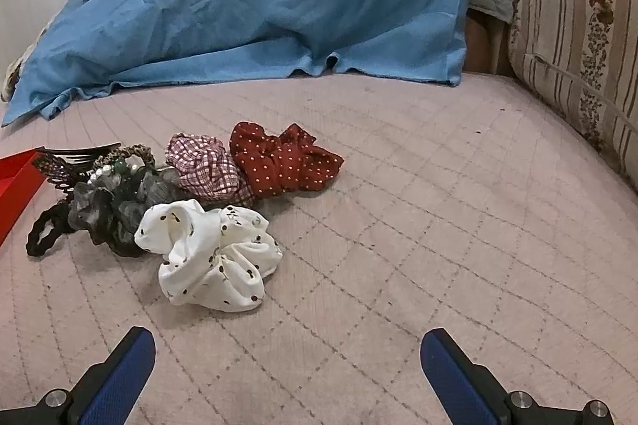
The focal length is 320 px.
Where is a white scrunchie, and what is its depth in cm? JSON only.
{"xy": [236, 261], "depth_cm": 17.8}
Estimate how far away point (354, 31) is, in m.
0.471
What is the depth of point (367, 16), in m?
0.450
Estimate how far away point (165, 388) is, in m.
0.145
